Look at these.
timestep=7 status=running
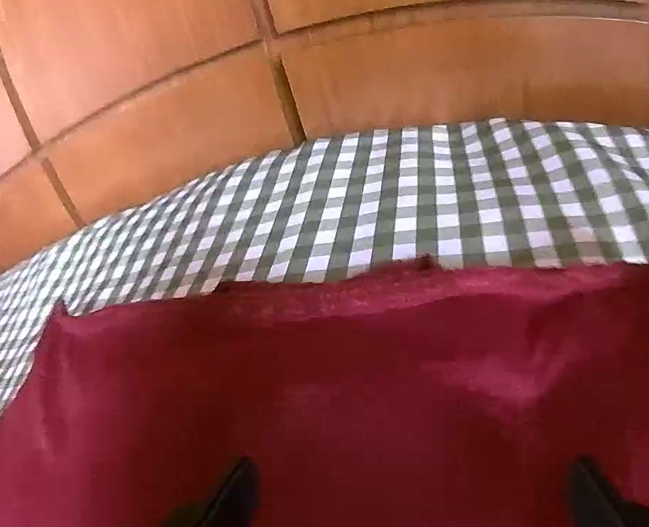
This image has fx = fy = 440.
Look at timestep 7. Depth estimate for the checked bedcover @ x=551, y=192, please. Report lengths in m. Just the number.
0.298
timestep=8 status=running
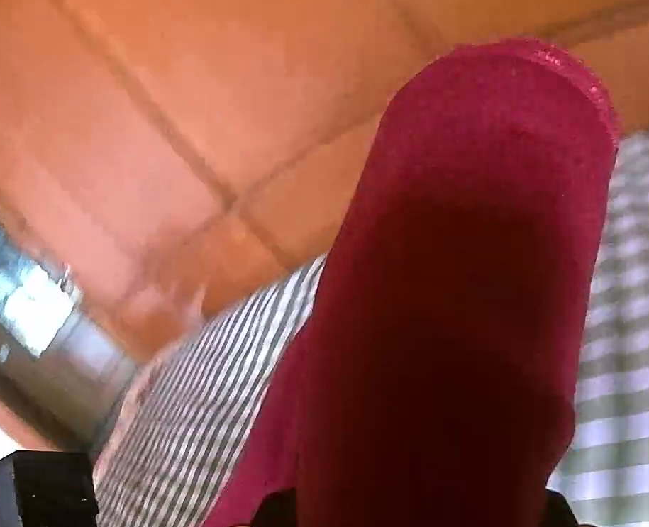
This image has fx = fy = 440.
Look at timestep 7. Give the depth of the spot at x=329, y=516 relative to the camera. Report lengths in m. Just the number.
0.148
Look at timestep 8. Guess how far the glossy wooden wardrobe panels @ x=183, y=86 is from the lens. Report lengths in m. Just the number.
0.566
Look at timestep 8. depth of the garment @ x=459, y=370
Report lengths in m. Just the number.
0.080
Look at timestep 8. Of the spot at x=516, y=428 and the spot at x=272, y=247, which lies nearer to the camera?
spot at x=516, y=428
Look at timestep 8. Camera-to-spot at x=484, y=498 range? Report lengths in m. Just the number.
0.070
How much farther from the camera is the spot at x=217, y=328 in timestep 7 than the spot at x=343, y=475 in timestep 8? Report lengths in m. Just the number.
0.175
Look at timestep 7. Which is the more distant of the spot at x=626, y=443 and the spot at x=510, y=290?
spot at x=510, y=290
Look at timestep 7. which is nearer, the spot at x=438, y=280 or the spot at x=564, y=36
spot at x=438, y=280
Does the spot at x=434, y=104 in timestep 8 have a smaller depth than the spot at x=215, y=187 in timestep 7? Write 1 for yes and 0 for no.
1
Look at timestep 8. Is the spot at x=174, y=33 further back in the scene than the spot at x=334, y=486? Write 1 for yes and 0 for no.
1
